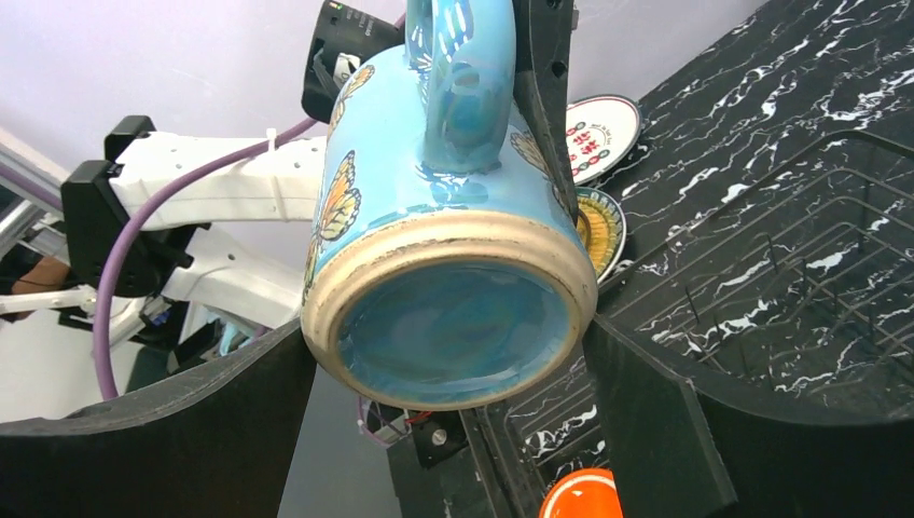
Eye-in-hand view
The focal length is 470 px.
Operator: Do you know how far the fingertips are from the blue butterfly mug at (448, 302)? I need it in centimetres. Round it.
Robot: 3 cm.
